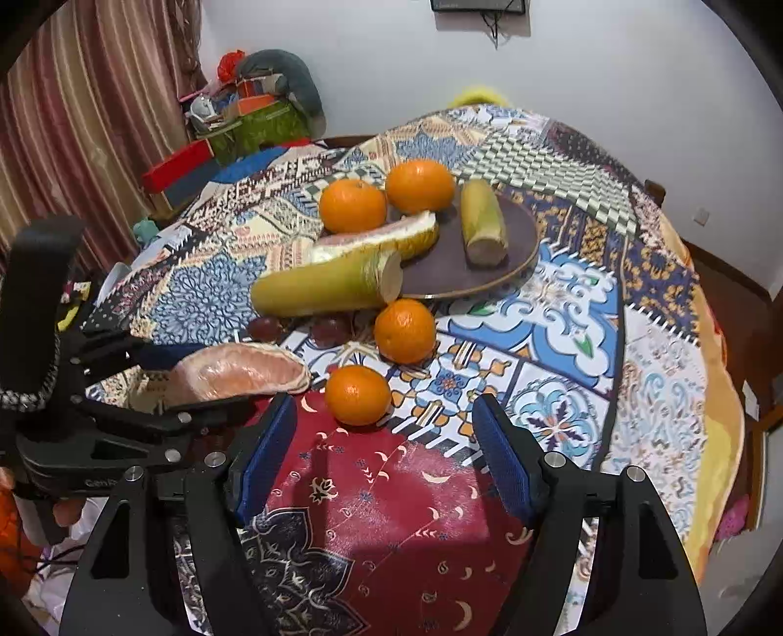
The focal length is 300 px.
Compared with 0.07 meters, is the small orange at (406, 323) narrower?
yep
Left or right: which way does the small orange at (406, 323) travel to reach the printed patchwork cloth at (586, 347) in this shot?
right
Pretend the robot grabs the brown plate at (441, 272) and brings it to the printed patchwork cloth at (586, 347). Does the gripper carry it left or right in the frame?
right
